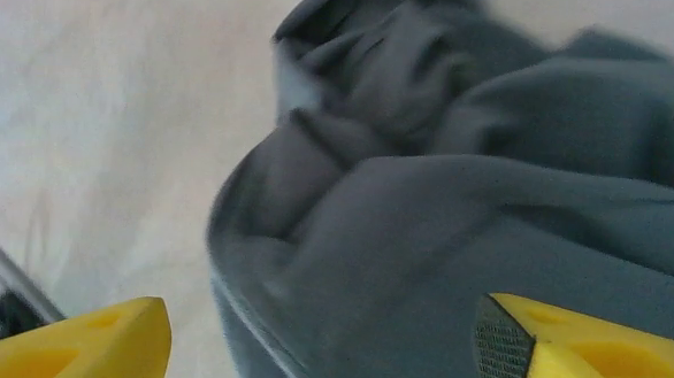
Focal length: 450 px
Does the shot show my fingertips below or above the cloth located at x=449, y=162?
below

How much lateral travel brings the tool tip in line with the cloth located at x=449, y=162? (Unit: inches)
1.6 inches to the right

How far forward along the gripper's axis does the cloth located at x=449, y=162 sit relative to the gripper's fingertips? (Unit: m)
about 0.060 metres

